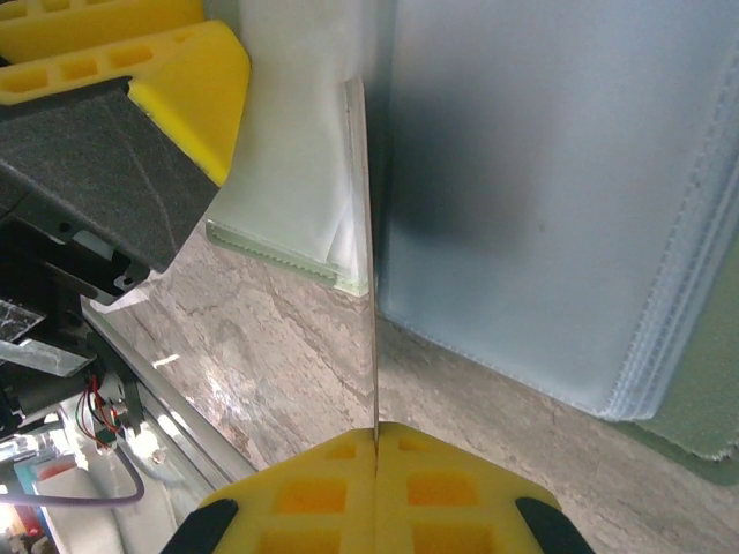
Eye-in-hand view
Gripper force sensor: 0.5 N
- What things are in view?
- There are yellow gripper fingers, translucent sleeves, a thin flat piece held upright, a green mat-like sheet, a marbled surface, and some wires.
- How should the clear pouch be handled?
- Pinch it gently by an edge so the thin, flexible plastic doesn't crease or tear.
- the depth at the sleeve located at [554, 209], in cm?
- Looks like 8.9 centimeters.
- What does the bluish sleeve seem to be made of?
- It seems to be made of translucent, flexible plastic.
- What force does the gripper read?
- 0.5 N
